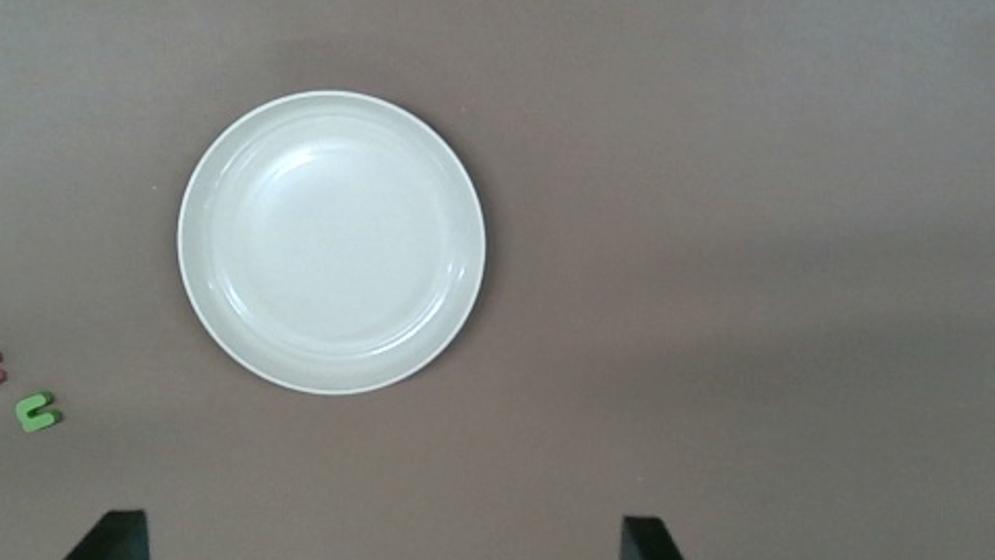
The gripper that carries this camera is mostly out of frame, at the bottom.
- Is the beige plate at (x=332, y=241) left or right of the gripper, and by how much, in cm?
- left 6.1 centimetres
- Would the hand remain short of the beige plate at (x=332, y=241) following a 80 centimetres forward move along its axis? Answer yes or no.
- no
